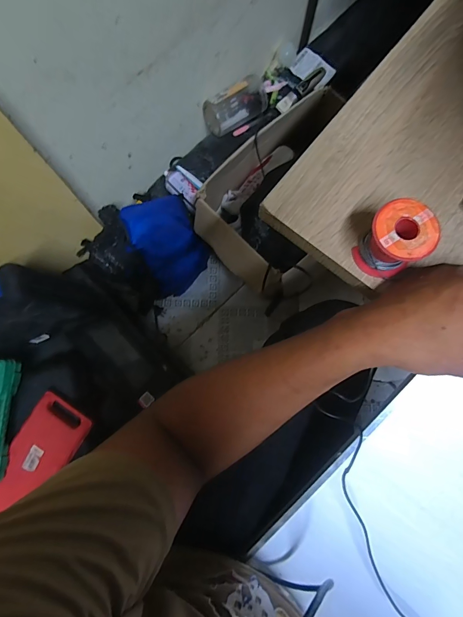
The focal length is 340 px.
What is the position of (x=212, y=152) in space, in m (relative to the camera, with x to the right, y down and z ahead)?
(-0.059, -0.477, 1.033)

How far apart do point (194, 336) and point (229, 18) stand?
2.743 feet

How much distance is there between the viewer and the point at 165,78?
0.799 metres

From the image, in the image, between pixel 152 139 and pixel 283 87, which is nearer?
pixel 152 139

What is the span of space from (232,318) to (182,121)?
58.3 centimetres

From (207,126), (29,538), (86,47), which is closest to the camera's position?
(29,538)

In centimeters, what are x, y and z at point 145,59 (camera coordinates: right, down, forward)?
(-18.5, -53.3, 72.1)

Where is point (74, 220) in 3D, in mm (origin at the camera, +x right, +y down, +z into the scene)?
(-404, -228, 866)

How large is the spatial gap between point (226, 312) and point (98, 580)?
89.2cm

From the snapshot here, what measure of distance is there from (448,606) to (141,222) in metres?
0.919

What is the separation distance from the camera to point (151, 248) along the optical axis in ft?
2.979

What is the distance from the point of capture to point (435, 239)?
27.4 centimetres

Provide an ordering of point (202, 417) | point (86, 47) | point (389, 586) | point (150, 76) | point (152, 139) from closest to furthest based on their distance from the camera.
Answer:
point (202, 417)
point (389, 586)
point (86, 47)
point (150, 76)
point (152, 139)

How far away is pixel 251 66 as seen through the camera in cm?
103.2

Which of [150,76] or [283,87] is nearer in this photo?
[150,76]

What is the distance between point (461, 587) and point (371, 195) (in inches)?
15.64

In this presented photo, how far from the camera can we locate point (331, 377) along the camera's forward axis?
0.288 m

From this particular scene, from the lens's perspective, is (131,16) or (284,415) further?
(131,16)

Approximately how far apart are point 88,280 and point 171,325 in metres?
0.277

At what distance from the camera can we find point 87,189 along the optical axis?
880 millimetres

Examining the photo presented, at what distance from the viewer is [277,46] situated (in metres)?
1.056

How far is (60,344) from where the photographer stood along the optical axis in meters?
0.926

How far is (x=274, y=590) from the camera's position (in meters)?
0.337
